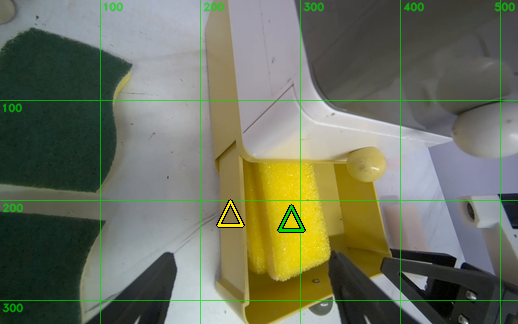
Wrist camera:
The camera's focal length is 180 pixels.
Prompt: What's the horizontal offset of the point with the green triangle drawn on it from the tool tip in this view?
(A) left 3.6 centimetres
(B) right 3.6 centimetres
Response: B

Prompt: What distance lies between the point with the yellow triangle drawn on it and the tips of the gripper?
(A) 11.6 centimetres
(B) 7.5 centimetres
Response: B

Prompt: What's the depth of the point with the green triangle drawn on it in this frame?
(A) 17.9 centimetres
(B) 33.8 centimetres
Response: A

